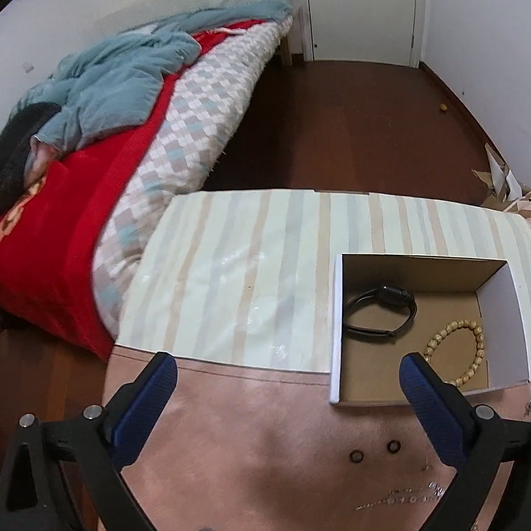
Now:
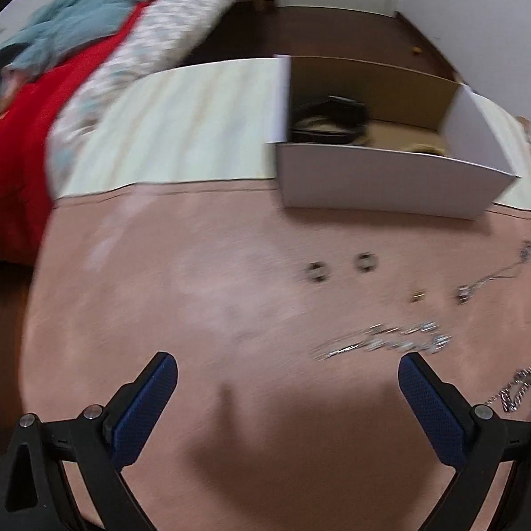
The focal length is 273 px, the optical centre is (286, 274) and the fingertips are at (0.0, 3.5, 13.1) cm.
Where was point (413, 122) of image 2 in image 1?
[455, 289]
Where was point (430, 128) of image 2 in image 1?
[470, 292]
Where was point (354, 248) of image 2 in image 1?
[385, 437]
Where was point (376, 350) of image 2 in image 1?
[393, 503]
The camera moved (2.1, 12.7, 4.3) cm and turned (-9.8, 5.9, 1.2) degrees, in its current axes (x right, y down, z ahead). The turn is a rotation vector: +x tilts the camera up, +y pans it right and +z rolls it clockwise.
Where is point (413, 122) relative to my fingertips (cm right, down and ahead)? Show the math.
In image 1: (455, 289)
Lens distortion: too large to triangulate
Estimated depth ≈ 22.9 cm
Right of the camera ≈ 13.2 cm
Down from the camera ≈ -15.8 cm
From the fingertips = (right, down, depth) - fingertips = (13.2, -15.8, 22.9) - (0.0, 3.5, 13.1) = (13.2, -19.3, 9.8) cm
Between the fingers? no
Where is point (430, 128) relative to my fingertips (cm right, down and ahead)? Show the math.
In image 1: (470, 292)
Lens distortion: too large to triangulate
Estimated depth ≈ 23.2 cm
Right of the camera ≈ 15.5 cm
Down from the camera ≈ -15.6 cm
From the fingertips = (right, down, depth) - fingertips = (15.5, -15.6, 23.2) - (0.0, 3.5, 13.1) = (15.5, -19.1, 10.1) cm
Between the fingers? no
